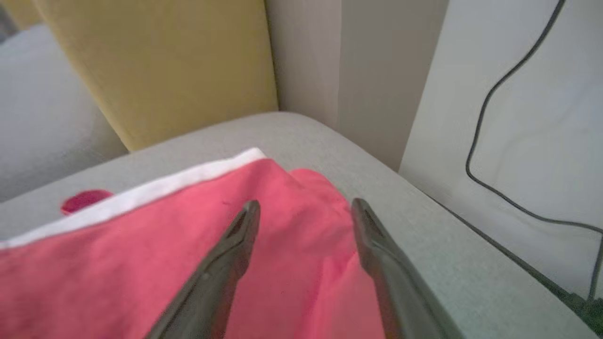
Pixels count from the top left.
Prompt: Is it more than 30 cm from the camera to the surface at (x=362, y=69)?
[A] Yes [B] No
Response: A

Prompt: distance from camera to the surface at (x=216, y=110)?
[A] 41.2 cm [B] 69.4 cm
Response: A

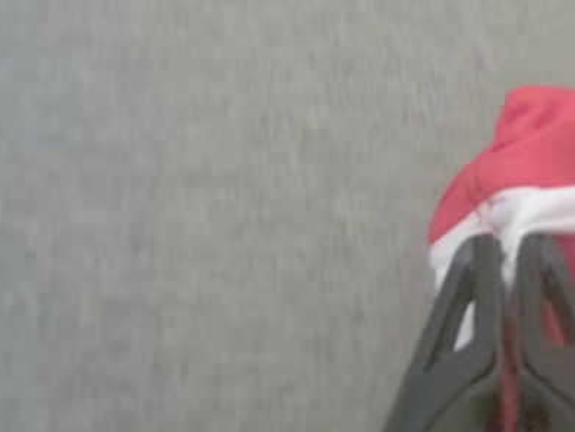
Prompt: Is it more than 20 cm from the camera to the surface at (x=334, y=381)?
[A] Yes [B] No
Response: B

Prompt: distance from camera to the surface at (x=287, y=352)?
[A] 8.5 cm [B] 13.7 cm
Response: B

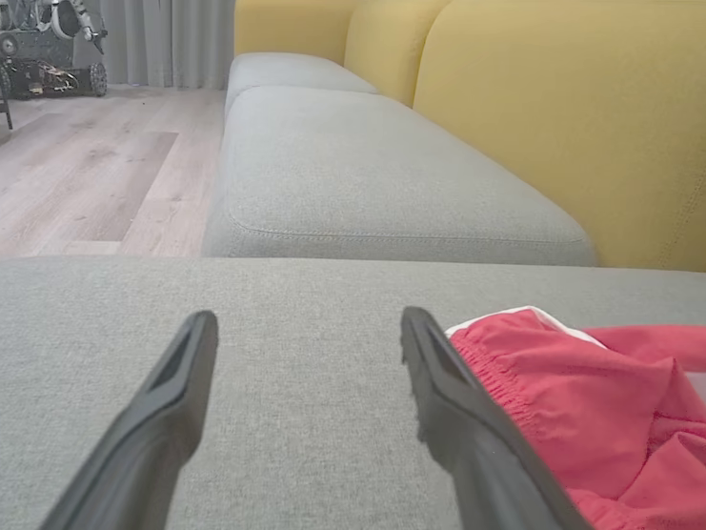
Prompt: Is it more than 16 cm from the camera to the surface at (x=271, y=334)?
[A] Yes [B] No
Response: A

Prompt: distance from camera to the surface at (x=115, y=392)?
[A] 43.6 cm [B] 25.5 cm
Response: B

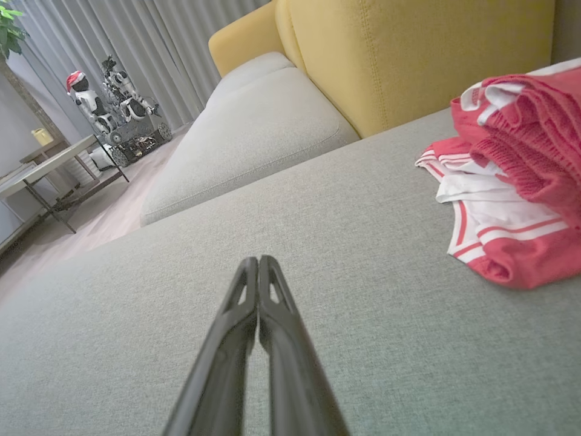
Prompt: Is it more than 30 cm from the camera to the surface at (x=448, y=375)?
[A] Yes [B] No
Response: B

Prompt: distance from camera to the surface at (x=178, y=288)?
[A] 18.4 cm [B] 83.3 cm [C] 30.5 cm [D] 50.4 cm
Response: C

